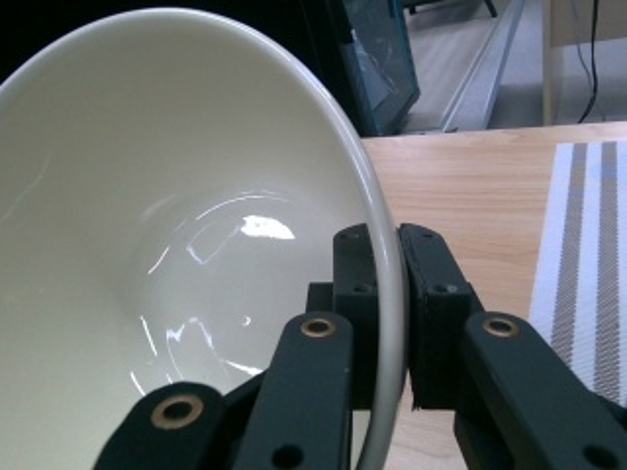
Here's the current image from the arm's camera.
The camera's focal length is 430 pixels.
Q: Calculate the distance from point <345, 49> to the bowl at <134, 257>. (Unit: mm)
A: It comes to 1400 millimeters.
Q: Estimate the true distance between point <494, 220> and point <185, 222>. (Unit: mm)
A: About 249 millimeters, straight-line.
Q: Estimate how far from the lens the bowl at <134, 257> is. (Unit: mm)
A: 183 millimeters.
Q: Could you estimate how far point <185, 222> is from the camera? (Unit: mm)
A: Close to 181 millimeters.
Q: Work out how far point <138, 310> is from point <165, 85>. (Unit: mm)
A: 91 millimeters or so.
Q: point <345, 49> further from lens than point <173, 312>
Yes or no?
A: Yes
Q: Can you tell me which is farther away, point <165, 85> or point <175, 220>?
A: Point <175, 220> is deeper.
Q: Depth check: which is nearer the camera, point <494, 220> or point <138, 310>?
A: Point <138, 310> sits closer.
